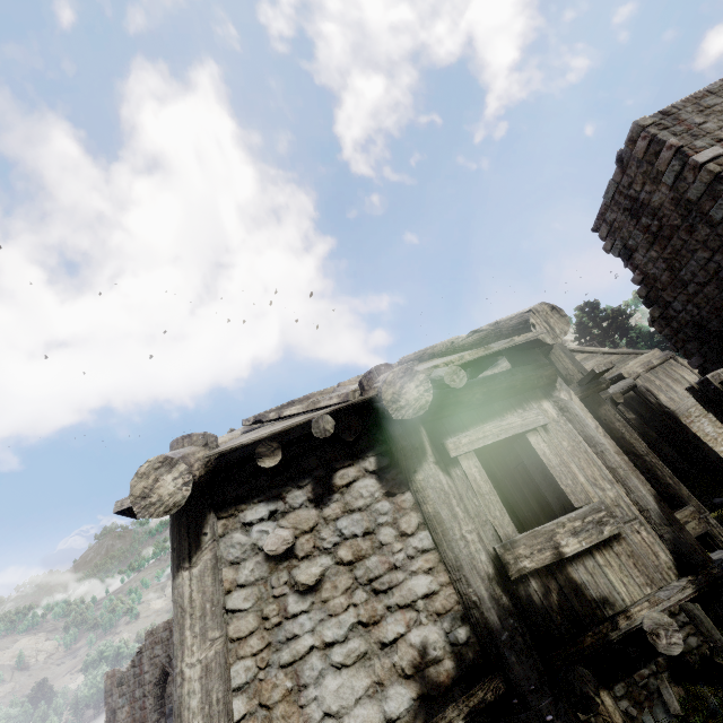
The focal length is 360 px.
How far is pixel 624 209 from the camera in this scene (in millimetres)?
12570

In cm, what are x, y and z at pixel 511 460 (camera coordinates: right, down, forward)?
(252, 166, 608)

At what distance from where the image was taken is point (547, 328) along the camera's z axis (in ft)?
15.0

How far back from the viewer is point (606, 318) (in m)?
54.6

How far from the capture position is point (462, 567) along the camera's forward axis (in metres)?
3.48

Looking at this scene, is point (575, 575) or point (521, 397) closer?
point (575, 575)

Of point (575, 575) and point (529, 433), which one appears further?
point (529, 433)

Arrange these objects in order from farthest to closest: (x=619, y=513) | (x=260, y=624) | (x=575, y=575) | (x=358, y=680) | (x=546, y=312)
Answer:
(x=546, y=312) > (x=619, y=513) > (x=575, y=575) > (x=260, y=624) > (x=358, y=680)

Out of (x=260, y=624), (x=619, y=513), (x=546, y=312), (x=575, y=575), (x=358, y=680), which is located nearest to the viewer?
(x=358, y=680)

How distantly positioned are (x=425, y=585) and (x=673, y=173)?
13.1m

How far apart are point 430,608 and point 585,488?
7.27ft

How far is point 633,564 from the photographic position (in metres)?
3.70

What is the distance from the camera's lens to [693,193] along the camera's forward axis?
10.1 m

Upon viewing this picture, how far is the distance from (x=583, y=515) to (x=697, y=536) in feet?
13.1

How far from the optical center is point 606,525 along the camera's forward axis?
3.81 m

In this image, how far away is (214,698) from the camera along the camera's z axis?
2.97 meters

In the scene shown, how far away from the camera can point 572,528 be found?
3.80 metres

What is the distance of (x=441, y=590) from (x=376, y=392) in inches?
80.1

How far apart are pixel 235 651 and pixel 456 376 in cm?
328

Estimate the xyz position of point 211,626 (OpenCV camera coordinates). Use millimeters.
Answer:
(-1351, 2390, 3262)

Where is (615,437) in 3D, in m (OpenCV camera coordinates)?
(5.04, 1.51, 7.18)

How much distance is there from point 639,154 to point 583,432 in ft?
37.1
